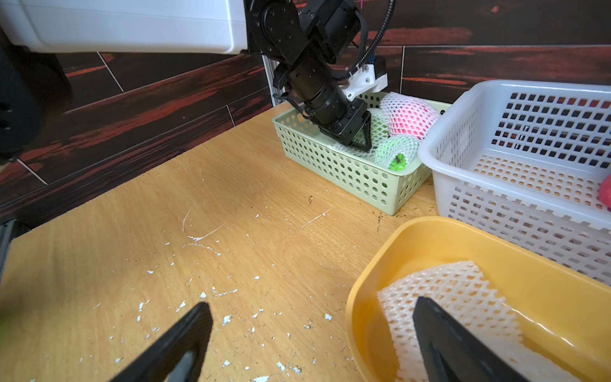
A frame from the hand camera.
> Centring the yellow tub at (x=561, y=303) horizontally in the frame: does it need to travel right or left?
left
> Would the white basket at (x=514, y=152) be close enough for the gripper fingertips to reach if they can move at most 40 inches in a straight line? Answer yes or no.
Yes
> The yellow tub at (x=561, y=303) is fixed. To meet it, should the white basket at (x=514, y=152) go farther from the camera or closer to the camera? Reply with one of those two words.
closer
